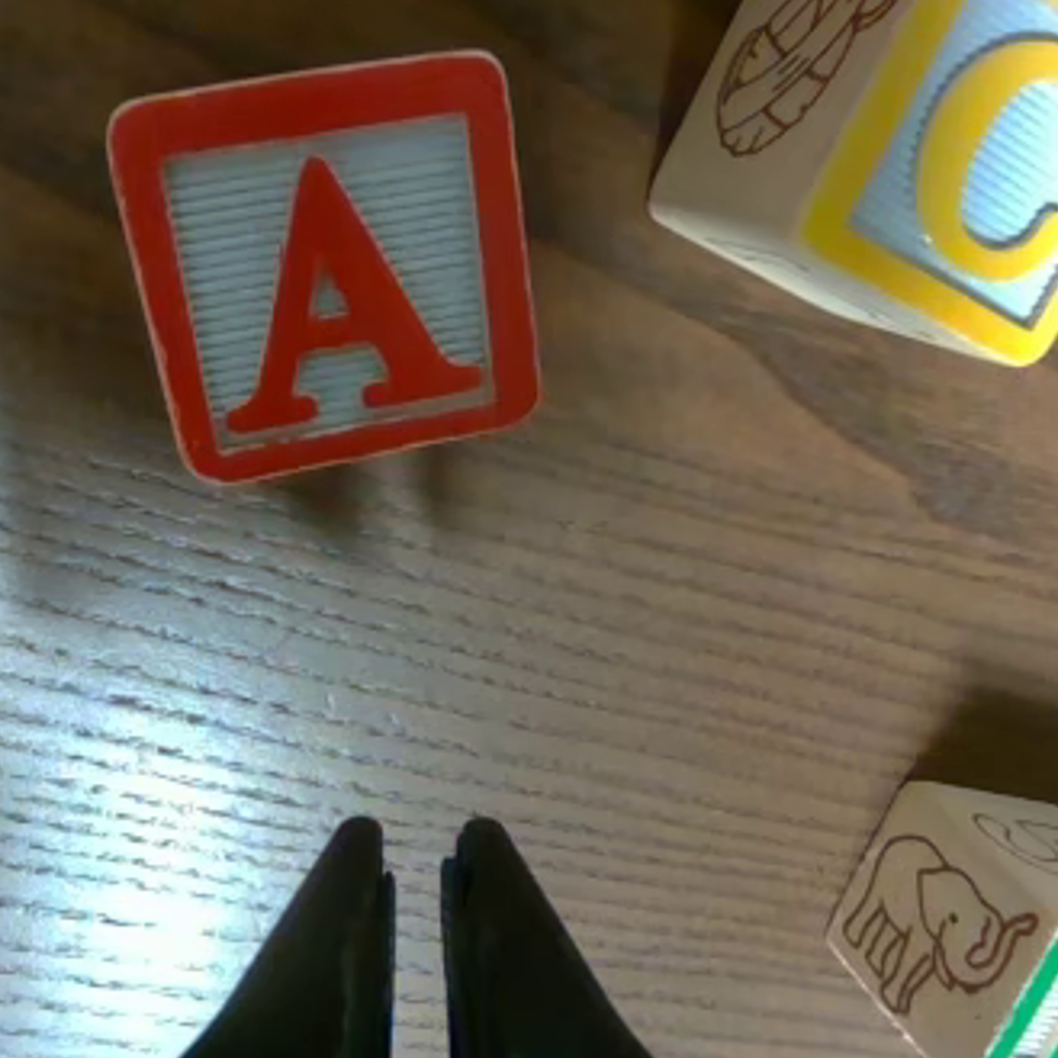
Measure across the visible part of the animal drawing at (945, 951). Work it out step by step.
True size: about 2.1 cm
Opposite edges: (862, 893), (991, 983)
Size in the image = sqrt((991 - 862)^2 + (983 - 893)^2) = 157 px
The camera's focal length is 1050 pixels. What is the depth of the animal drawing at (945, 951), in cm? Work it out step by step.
Depth = focal length * true size / size in the image = 1050 * 2.1 / 157 = 14.0 cm
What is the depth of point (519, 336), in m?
0.083
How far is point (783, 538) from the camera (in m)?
0.131
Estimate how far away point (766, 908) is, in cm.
15.2
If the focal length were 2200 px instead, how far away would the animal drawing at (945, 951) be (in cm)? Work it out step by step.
Depth = focal length * true size / size in the image = 2200 * 2.1 / 157 = 29.4 cm
